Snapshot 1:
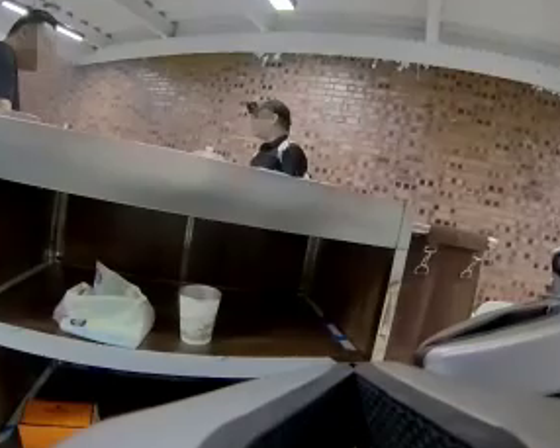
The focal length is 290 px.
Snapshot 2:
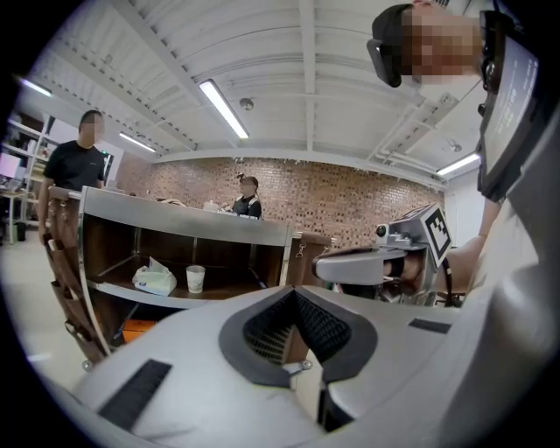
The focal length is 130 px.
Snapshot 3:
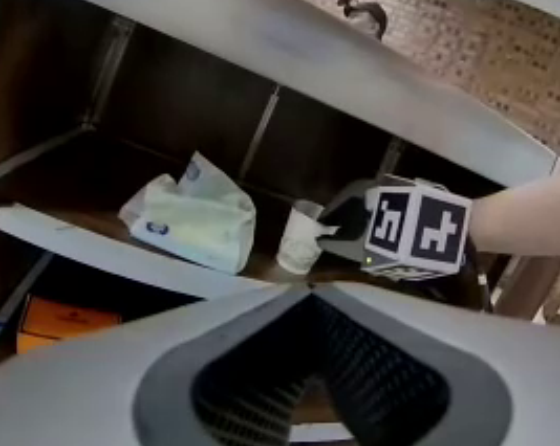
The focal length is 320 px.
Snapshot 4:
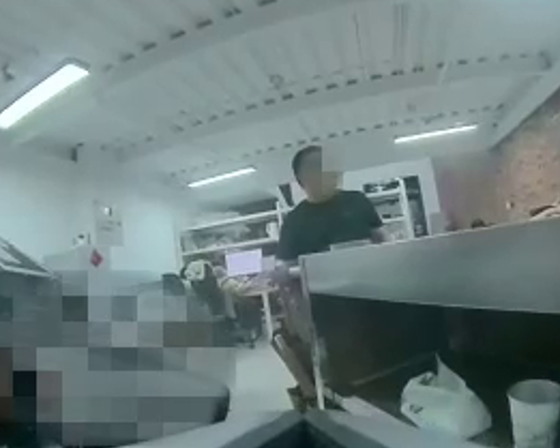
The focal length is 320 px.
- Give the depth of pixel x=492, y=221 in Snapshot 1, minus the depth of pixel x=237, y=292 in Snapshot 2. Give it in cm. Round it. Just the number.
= 142
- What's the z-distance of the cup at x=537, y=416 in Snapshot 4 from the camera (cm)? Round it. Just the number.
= 27
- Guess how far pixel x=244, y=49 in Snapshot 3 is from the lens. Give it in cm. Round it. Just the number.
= 24
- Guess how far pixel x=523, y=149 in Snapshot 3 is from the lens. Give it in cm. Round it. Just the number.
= 35
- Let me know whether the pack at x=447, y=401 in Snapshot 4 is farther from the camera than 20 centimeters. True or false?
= true
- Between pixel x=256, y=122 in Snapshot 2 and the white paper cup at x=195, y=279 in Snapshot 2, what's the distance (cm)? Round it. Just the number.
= 256
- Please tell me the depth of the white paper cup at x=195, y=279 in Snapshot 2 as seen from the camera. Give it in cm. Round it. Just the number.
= 40
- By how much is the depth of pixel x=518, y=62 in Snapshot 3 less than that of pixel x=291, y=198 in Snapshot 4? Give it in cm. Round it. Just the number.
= 265
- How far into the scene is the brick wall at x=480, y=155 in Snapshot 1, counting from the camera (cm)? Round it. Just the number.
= 194
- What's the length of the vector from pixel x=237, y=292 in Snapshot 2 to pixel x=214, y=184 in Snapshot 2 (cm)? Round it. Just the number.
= 272
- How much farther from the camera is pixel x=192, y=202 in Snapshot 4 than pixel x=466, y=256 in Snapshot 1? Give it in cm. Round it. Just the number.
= 442
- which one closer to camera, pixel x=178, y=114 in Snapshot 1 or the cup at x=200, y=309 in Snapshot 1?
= cup at x=200, y=309 in Snapshot 1
